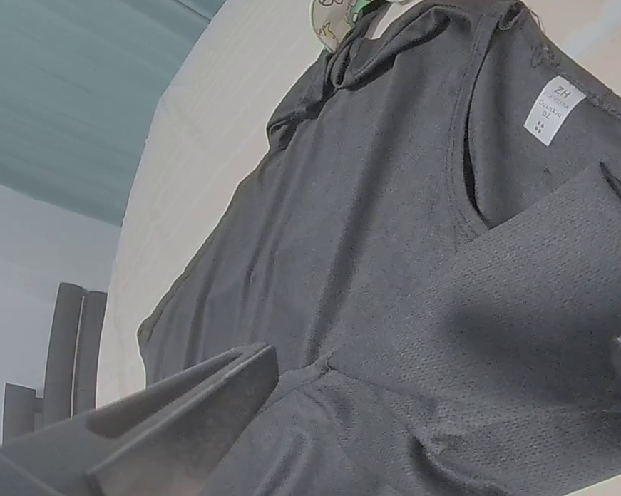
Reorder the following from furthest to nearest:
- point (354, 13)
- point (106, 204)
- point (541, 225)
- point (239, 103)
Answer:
1. point (106, 204)
2. point (239, 103)
3. point (354, 13)
4. point (541, 225)

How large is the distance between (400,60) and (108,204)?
2.68 meters

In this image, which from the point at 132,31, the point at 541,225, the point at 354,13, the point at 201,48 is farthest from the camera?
the point at 132,31

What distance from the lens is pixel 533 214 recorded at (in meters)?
0.13

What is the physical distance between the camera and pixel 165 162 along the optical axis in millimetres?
840

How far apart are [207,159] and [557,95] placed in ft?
1.65

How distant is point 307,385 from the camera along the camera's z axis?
0.23 metres

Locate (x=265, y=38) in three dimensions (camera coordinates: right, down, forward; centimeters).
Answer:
(-8.6, -31.7, 53.2)

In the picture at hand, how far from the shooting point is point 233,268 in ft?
1.17

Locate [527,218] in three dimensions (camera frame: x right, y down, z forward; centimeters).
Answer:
(8.4, -0.9, 12.7)

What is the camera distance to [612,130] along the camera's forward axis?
0.368 ft

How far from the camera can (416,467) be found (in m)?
0.15

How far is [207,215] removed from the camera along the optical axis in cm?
47.8

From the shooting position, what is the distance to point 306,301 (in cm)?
25.1

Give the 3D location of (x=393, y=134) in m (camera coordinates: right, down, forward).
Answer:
(0.049, -0.069, 0.217)

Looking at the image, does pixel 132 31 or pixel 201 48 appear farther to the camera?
pixel 132 31

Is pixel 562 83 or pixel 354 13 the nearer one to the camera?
pixel 562 83

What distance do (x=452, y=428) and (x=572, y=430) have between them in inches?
1.85

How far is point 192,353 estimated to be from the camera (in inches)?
15.54

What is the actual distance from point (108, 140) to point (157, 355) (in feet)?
6.42

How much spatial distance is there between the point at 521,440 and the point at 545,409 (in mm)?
19

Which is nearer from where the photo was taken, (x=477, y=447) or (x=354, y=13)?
(x=477, y=447)

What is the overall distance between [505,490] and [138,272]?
753mm
